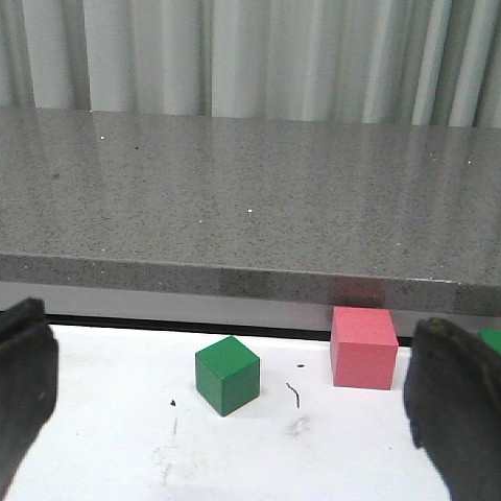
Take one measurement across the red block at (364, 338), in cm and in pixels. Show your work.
True span ~ 8.3 cm
Endpoints: (361, 387), (366, 308)
Span in pixels = sqrt((366 - 361)**2 + (387 - 308)**2) = 79 px
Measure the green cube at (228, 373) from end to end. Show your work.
True span ~ 7.3 cm
Endpoints: (198, 391), (257, 357)
Span in pixels = sqrt((257 - 198)**2 + (391 - 357)**2) = 68 px
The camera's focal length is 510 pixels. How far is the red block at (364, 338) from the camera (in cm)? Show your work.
Depth = focal length * true span / span in pixels = 510 * 8.3 / 79 = 53.6 cm
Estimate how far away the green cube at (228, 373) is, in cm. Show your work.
Depth = focal length * true span / span in pixels = 510 * 7.3 / 68 = 54.8 cm
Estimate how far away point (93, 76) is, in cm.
113.2
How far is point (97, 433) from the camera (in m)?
0.488
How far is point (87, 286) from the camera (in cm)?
60.9
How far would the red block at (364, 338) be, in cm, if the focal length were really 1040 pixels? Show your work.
Depth = focal length * true span / span in pixels = 1040 * 8.3 / 79 = 109.3 cm
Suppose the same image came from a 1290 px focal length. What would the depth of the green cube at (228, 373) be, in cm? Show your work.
Depth = focal length * true span / span in pixels = 1290 * 7.3 / 68 = 138.5 cm
